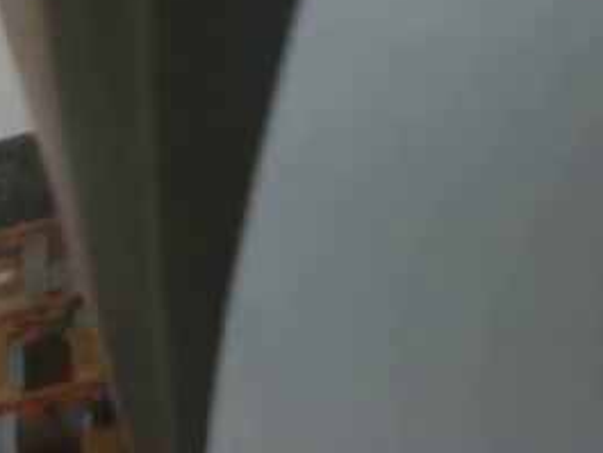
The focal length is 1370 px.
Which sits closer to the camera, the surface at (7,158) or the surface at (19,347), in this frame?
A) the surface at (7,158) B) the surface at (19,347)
B) the surface at (19,347)
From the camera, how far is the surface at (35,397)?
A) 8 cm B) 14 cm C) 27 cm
C) 27 cm
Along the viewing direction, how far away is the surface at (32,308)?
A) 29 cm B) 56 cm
A) 29 cm
